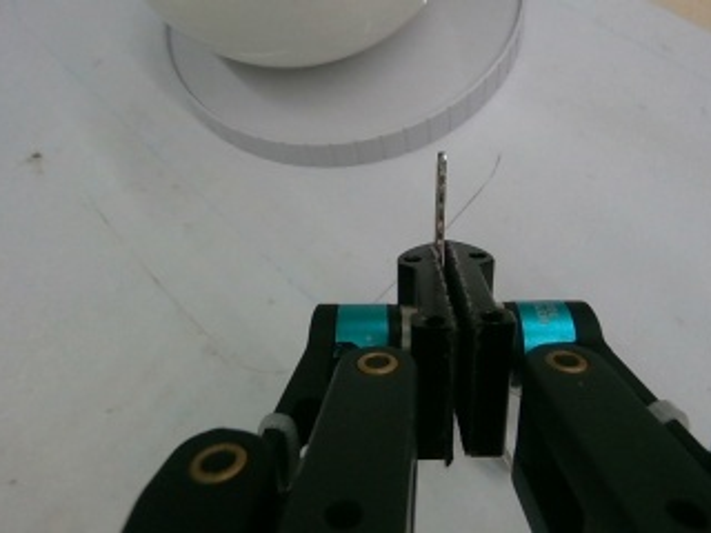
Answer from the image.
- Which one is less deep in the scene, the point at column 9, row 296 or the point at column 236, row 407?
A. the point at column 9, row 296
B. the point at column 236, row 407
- B
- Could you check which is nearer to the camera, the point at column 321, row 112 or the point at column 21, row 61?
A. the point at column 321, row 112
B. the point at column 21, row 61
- A
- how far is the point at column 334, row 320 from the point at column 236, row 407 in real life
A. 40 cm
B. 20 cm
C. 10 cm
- C
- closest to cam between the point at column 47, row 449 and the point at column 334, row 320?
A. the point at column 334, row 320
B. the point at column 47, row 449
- A
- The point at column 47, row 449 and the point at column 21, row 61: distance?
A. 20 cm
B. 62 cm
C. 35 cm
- A
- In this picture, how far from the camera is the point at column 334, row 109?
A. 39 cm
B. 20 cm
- B
